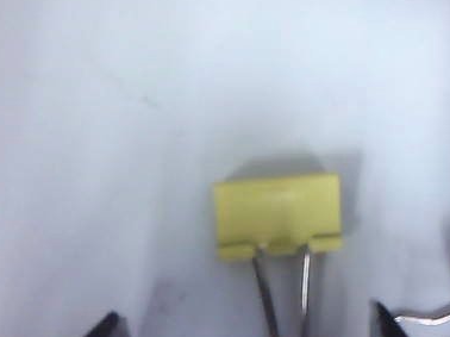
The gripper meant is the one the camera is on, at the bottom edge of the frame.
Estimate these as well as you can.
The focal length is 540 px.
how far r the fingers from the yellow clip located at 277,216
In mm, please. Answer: 20
